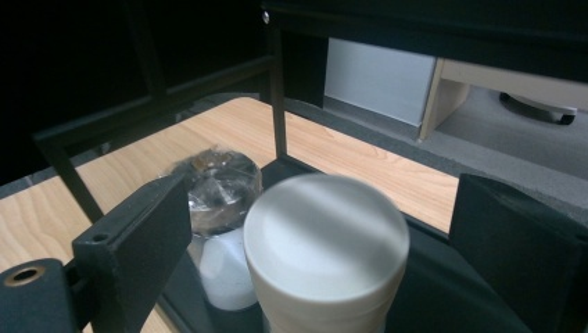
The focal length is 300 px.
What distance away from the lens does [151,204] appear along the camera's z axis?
0.248 ft

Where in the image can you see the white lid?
[326, 235]

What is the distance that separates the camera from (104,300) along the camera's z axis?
6.2cm

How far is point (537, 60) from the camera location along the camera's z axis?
5.97 inches

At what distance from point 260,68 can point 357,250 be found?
21.0cm

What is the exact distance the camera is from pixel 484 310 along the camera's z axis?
0.717 ft

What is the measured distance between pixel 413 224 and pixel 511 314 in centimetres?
9.6

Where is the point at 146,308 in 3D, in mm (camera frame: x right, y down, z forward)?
(-35, 34, 72)

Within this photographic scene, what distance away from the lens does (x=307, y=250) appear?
3.60 inches

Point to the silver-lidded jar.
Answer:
(218, 183)

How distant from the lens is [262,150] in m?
0.423

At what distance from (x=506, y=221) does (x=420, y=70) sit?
1504mm

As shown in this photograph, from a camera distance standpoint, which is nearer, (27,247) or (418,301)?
(418,301)

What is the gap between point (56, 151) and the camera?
175 mm

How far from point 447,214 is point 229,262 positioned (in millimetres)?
233

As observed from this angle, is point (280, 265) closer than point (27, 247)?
Yes

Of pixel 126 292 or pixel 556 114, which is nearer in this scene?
pixel 126 292

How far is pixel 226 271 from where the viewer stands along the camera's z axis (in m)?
0.192

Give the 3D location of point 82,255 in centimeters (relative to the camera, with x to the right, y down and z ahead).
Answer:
(-4.2, 1.7, 5.9)
